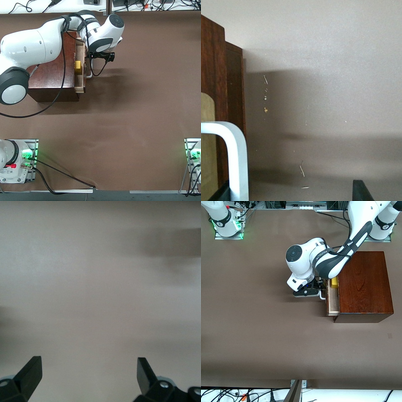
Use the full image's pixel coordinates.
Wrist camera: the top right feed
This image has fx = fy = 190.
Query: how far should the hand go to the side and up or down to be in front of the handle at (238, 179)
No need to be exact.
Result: 4 centimeters to the left, 2 centimeters up.
